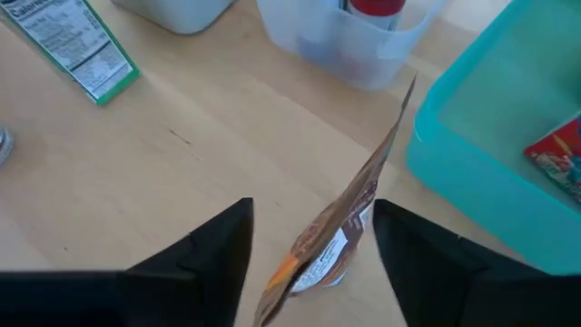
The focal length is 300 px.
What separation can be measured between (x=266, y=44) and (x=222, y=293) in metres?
0.219

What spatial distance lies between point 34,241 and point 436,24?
13.48 inches

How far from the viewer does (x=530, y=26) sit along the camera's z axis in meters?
0.239

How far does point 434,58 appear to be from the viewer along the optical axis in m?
0.233

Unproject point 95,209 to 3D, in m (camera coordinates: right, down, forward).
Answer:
(-0.133, 0.033, 0.201)

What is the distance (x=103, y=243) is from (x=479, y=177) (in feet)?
0.738

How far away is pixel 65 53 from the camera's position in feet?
0.608

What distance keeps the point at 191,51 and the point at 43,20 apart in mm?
102

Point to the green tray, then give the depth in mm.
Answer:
(472, 163), 140 mm

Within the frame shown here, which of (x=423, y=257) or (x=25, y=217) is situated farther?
(x=25, y=217)

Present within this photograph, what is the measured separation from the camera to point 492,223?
0.561ft

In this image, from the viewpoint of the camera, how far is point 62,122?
0.753 feet

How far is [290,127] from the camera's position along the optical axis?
0.217m

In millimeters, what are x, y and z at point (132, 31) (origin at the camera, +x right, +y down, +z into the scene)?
(-140, -116, 262)

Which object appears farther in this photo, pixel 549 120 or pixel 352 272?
pixel 549 120

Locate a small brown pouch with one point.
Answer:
(340, 222)

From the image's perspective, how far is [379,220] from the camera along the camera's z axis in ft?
0.330

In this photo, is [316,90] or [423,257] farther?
[316,90]

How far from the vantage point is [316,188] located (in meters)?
0.198
